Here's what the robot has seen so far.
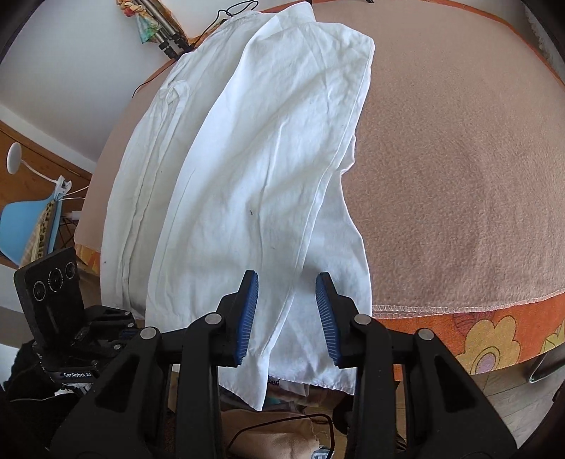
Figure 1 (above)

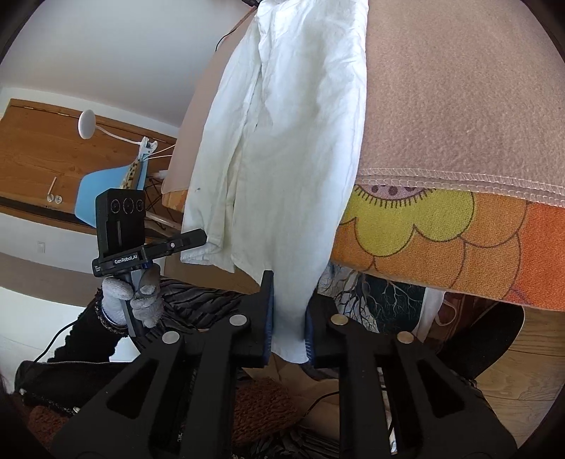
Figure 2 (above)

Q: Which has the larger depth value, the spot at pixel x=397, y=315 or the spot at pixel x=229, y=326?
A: spot at pixel x=397, y=315
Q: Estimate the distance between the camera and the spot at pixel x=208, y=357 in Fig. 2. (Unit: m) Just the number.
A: 0.053
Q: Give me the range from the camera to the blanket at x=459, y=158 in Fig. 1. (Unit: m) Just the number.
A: 0.110
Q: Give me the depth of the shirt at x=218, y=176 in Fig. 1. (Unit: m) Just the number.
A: 0.167
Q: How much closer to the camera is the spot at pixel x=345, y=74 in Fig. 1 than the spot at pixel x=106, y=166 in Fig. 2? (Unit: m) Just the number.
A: 0.943
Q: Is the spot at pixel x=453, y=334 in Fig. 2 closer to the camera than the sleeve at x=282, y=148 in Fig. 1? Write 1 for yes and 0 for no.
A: 0
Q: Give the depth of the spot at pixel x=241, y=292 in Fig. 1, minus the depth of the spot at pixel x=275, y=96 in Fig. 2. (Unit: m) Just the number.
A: -0.062
